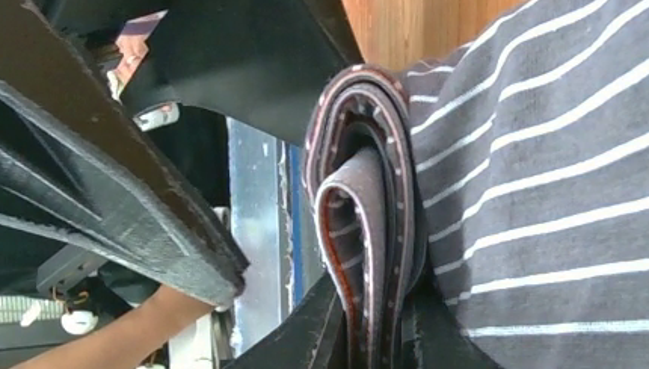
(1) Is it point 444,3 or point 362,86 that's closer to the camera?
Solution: Point 362,86
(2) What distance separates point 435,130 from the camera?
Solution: 5 inches
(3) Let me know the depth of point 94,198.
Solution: 5 inches
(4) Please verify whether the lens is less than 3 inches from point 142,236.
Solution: No
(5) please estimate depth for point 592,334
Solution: 3 inches
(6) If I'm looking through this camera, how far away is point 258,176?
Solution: 19 inches
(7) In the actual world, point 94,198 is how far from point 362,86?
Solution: 2 inches
